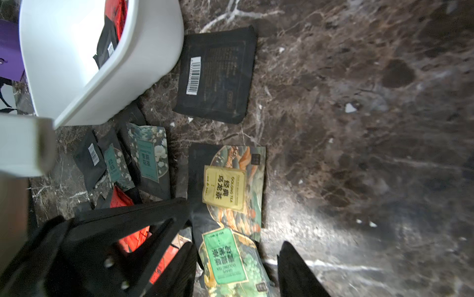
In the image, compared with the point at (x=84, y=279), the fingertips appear higher.
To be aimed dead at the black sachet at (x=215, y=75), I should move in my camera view up.
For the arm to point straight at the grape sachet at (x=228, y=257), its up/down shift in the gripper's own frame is 79 mm down.
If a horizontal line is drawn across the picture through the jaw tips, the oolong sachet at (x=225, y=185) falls above it.
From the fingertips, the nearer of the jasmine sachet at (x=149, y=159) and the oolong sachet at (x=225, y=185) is the oolong sachet.
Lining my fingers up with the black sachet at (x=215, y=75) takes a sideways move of 20 mm left.
